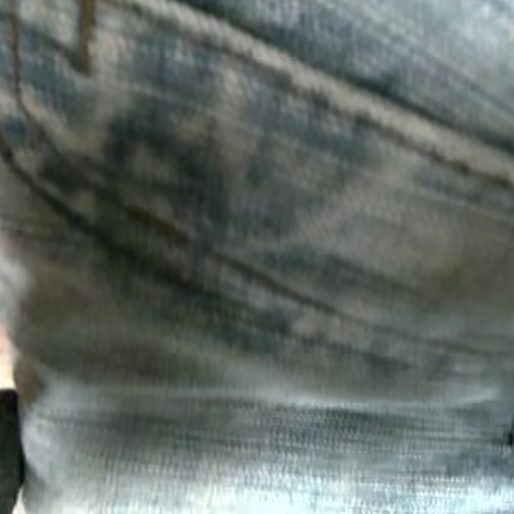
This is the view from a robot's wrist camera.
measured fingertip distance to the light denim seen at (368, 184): 4.7 cm.
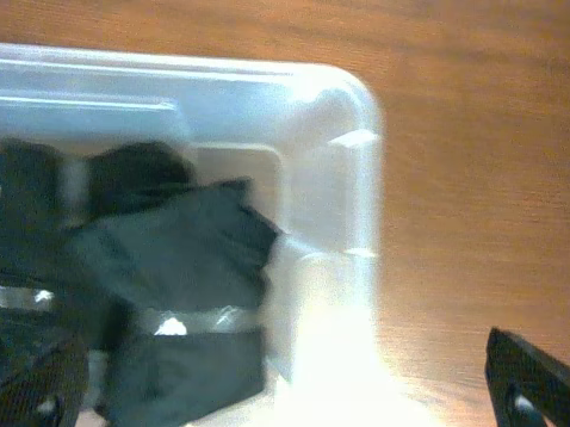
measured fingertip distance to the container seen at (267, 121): 17.6 cm.
